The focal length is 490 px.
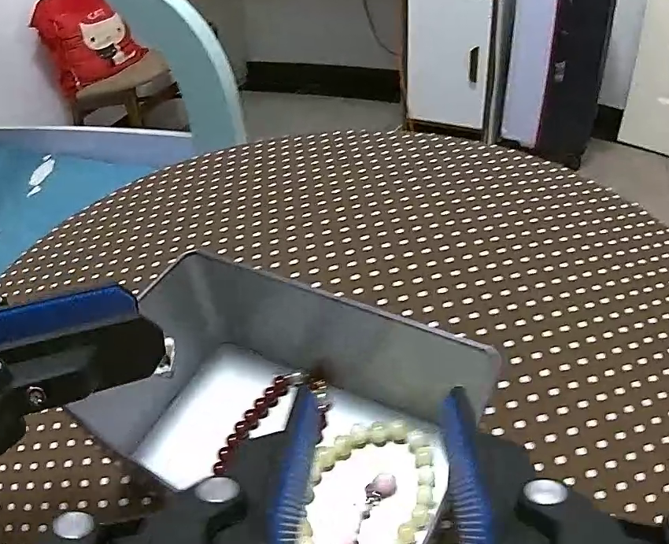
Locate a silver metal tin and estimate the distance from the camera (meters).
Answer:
(301, 310), 0.204 meters

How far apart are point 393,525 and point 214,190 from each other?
0.951 feet

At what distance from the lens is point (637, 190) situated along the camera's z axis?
1.56 meters

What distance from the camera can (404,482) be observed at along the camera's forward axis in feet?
0.63

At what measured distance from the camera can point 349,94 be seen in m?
2.26

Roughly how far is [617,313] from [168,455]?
25.8cm

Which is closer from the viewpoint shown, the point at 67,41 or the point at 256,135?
the point at 67,41

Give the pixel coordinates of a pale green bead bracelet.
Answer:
(423, 460)

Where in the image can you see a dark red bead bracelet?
(256,411)

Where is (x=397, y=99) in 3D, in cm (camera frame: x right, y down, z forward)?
(28.4, -80.2, 215.1)

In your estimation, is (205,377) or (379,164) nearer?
(205,377)

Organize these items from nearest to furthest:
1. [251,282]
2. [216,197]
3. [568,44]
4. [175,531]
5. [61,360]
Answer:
[175,531], [61,360], [251,282], [216,197], [568,44]

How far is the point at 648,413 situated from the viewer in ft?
0.66

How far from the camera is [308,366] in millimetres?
231

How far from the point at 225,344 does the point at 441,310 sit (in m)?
0.12

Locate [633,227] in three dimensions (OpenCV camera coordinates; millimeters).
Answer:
(218, -34, 308)

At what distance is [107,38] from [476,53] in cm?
131.8

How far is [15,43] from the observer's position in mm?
1313

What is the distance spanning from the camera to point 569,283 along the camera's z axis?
10.80 inches

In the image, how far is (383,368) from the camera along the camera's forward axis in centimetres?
20.2
